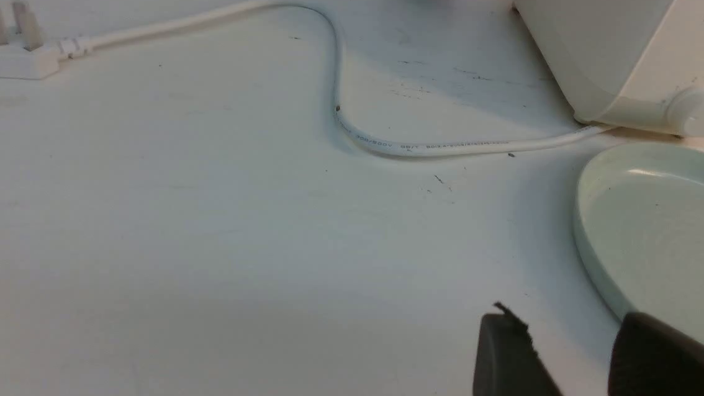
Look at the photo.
The spot at (189,306) is how far from the camera? Tell me briefly. About 219 millimetres.
Can you estimate how far the spot at (189,306) is from the spot at (369,296)? Tell me briefly. Looks like 76 millimetres.
Between the spot at (208,89) and the spot at (353,212), how far is it? Tell me briefly. approx 116 millimetres
Please estimate how far the spot at (285,14) lies from the spot at (190,125). Tell me briefly. Best guess: 153 millimetres.
What depth does the camera see the spot at (353,212) at? Tell me briefly. It's about 280 millimetres away.
Looking at this photo, what's the depth of the spot at (208,89)? Tell me briefly. I'd say 323 millimetres.
Check whether the distance from the camera to the spot at (369,296) is below 100 millimetres. no
From the camera's point of view, which is nearer: the spot at (190,125) or the spot at (112,320)? Tell me briefly. The spot at (112,320) is the nearer one.
